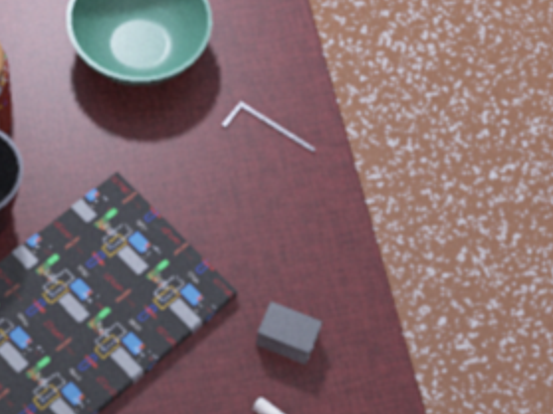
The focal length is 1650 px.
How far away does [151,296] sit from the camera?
142.8cm

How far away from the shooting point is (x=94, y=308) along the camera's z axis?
1.418 meters

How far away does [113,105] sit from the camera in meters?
1.525

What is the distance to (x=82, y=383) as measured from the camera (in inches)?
54.59

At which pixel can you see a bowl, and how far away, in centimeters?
[139,22], 156.4 centimeters

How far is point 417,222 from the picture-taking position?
2204mm

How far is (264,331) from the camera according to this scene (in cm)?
140.6

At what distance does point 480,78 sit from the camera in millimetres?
2317

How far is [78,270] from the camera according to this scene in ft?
4.701
